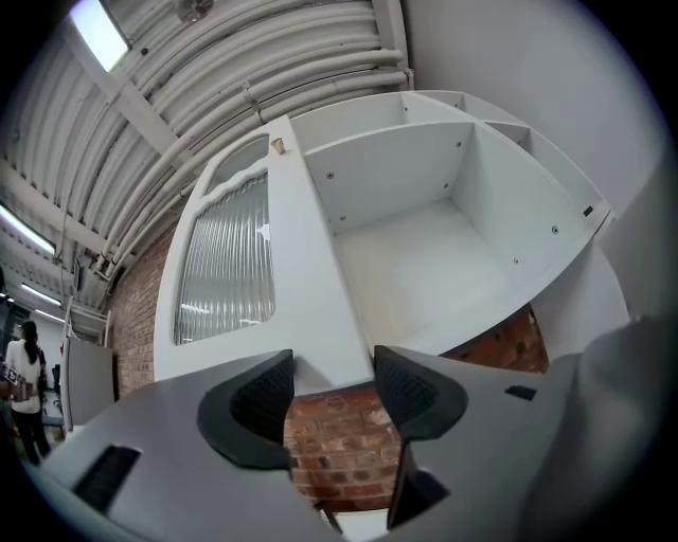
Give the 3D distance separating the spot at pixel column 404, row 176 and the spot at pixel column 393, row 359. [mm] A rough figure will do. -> 384 mm.
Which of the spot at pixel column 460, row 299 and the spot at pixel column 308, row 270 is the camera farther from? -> The spot at pixel column 460, row 299.
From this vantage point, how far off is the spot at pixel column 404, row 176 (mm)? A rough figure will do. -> 321 mm.
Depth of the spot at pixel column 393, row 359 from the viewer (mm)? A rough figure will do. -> 74 mm.
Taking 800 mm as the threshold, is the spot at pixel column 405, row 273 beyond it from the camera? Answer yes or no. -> No.
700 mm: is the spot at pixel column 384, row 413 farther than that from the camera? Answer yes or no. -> No.
